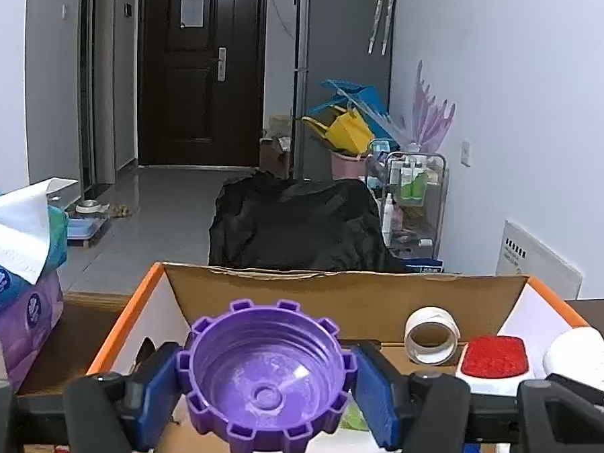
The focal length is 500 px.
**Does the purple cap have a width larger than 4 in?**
No

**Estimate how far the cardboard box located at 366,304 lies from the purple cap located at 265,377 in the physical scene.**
10.8 in

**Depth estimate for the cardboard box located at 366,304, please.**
16.2 in

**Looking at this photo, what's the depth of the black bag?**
57.0 in

